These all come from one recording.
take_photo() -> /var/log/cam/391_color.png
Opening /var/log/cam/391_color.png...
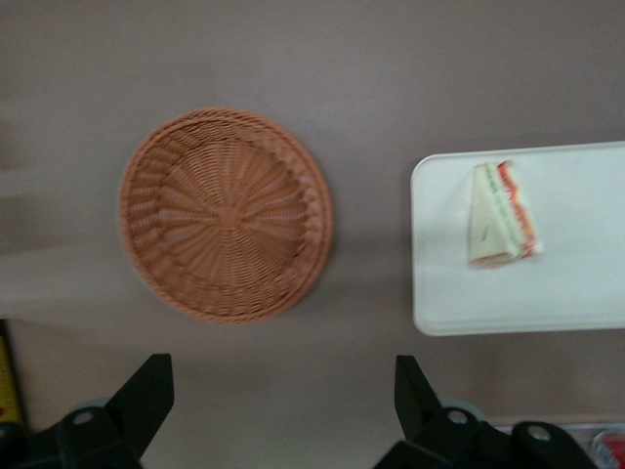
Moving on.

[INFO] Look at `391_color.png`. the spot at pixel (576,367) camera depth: 570 millimeters
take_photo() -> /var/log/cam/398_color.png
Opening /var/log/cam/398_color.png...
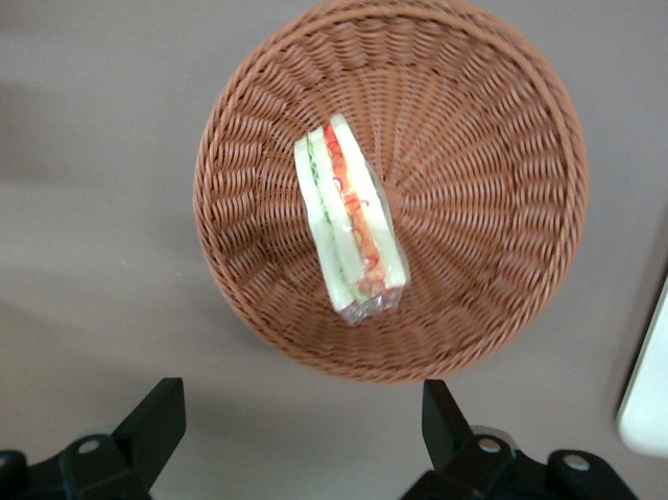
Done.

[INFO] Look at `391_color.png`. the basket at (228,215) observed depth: 548 millimeters
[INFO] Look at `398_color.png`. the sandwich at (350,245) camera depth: 246 millimeters
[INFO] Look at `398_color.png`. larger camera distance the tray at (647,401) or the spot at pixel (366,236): The tray at (647,401)
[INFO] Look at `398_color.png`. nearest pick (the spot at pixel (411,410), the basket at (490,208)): The basket at (490,208)
